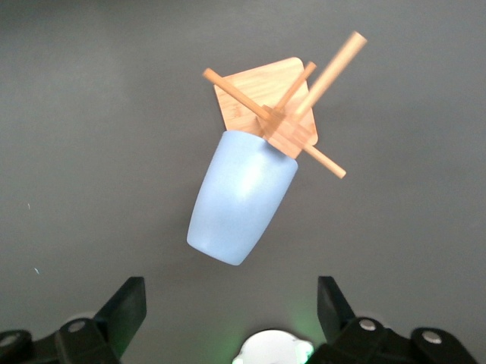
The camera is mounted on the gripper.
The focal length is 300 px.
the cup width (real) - 71 millimeters
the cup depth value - 244 millimeters
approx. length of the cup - 108 millimeters
